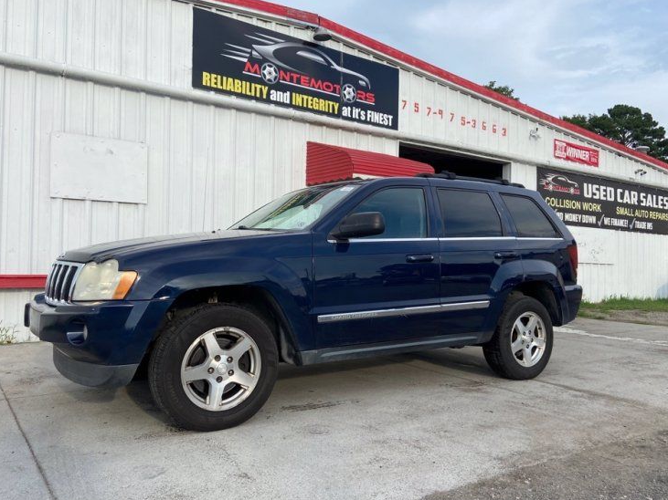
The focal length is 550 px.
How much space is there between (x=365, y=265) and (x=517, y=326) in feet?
6.25

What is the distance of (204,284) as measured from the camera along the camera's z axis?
369 centimetres

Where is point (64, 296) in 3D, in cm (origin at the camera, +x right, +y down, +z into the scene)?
(-184, 32, 383)

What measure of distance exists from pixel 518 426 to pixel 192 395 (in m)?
2.31

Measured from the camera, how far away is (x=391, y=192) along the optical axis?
472 centimetres

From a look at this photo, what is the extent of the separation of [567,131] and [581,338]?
26.0ft

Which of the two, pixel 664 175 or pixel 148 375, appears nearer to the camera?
pixel 148 375

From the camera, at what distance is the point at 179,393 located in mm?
3578

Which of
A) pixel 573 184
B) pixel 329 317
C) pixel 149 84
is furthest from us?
pixel 573 184

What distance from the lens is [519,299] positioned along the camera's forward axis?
526 cm

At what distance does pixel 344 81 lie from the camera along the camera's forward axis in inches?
397

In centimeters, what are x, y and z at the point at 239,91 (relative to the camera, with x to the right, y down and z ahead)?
(-148, -250, 882)

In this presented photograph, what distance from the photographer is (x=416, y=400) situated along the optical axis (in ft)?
15.2

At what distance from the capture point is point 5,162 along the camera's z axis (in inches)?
278

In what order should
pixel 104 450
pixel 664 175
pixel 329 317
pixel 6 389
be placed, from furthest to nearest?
pixel 664 175, pixel 6 389, pixel 329 317, pixel 104 450

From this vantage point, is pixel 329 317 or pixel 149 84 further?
pixel 149 84

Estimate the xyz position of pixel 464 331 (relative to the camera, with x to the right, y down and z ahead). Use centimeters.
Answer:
(116, 73, 488)

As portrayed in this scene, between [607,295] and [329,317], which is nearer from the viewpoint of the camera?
[329,317]

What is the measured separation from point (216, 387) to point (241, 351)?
0.93 ft

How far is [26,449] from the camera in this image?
3465 mm

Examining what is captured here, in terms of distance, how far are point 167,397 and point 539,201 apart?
13.8 ft

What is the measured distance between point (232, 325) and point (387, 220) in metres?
1.59

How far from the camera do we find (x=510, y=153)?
43.0 ft
